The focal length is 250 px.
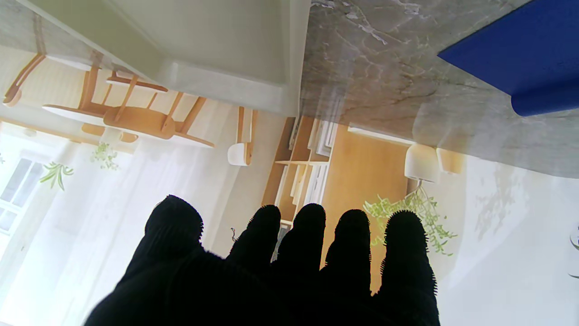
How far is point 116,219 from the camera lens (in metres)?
0.48

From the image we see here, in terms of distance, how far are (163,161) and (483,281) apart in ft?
2.18

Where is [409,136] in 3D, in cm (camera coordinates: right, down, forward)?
(24.6, -5.9, 48.0)

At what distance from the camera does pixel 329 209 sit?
18.92 inches

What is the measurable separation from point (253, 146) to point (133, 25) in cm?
29.1

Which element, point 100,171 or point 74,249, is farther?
point 100,171

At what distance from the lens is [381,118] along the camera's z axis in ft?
1.35

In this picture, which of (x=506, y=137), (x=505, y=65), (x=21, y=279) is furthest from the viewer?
(x=21, y=279)

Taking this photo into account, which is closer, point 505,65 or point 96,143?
point 505,65

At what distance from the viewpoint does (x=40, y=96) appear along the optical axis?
1.820 feet

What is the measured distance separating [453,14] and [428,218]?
418 millimetres

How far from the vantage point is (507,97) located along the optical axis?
0.778ft

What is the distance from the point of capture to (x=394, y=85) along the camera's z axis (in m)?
0.27

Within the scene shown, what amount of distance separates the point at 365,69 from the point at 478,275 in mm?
461

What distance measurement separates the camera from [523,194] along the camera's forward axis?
0.49m

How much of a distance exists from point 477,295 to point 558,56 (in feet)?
1.51

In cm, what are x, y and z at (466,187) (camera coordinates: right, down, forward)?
(36.9, 4.2, 49.5)

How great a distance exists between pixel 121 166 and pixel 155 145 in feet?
0.27

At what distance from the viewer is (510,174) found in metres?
0.50

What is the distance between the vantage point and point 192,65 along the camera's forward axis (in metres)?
0.36

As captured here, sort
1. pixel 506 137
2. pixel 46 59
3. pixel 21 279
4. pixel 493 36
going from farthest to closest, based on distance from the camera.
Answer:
pixel 46 59
pixel 21 279
pixel 506 137
pixel 493 36

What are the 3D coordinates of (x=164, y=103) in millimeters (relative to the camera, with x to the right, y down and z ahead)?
(-272, -144, 566)

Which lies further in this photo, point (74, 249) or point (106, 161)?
point (106, 161)
